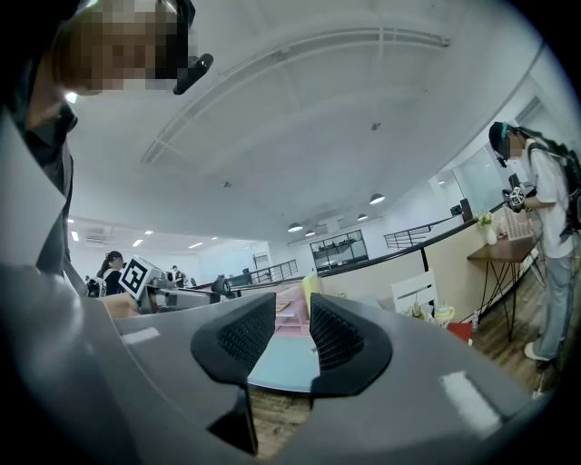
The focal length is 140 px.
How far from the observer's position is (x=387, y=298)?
0.93 meters

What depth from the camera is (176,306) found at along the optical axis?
0.563 ft

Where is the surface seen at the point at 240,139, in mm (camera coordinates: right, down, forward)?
(-997, -1688, 2318)

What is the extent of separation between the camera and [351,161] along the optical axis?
3555 millimetres

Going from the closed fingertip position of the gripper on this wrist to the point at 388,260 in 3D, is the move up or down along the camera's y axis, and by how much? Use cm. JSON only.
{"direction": "down", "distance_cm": 23.3}

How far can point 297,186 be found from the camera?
420.6 centimetres

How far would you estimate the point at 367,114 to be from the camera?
2.23 metres

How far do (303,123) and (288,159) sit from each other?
37.20 inches

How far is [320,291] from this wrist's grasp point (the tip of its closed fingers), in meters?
0.90

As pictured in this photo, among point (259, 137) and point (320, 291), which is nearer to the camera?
point (320, 291)

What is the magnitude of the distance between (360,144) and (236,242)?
5.79m

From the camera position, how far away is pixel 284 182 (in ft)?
12.72

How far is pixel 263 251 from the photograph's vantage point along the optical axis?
5948mm

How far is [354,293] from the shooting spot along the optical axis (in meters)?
1.03

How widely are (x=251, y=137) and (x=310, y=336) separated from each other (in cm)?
305.4

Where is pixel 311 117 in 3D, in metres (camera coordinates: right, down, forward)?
(0.394, -2.094, 2.226)

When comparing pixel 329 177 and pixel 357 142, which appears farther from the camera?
pixel 329 177

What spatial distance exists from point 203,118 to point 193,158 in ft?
2.99

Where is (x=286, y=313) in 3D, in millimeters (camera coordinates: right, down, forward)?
(-28, 491, 691)

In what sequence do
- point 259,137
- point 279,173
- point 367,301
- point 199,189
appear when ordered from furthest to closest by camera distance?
1. point 279,173
2. point 199,189
3. point 259,137
4. point 367,301

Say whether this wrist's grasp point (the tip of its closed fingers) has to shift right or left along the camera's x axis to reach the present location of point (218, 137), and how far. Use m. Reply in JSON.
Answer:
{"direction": "left", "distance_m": 1.361}

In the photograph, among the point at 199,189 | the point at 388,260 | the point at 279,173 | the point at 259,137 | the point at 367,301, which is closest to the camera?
the point at 367,301

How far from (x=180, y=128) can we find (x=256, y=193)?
102.96 inches

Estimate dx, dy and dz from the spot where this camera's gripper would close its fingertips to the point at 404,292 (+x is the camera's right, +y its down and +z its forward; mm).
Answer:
(820, 428, 657)

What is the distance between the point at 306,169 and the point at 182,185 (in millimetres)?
3085

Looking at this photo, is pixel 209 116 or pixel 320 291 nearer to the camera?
pixel 320 291

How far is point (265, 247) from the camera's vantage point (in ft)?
19.62
